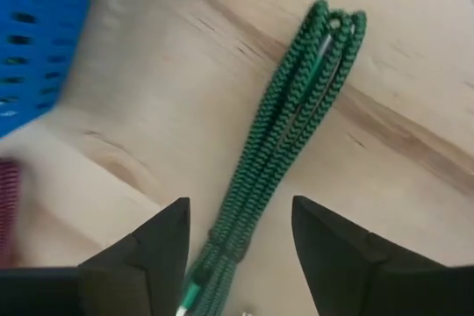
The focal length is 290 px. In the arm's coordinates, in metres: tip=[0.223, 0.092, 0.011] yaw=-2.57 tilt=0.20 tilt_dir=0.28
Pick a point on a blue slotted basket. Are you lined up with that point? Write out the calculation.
Blue slotted basket: pixel (3, 91)
Going straight down, the gripper lands at: (248, 191)
Gap right in the image: about -0.078 m
Gap up in the image: about 0.044 m
Image right, in the arm's axes = (cos(yaw), sin(yaw)) = (cos(-2.57), sin(-2.57)) = (-0.841, -0.541)
Image up, in the arm's axes = (-sin(yaw), cos(yaw)) = (0.541, -0.841)
Move = gap right * image right + gap up * image up = -0.078 * (-0.841, -0.541) + 0.044 * (0.541, -0.841) = (0.089, 0.005) m
Goal = tip + move = (0.223, 0.092) + (0.089, 0.005) = (0.312, 0.097) m
Length of the move = sqrt(0.089^2 + 0.005^2) = 0.089 m
Lined up (within 0.02 m)? 0.089 >= 0.02, so no
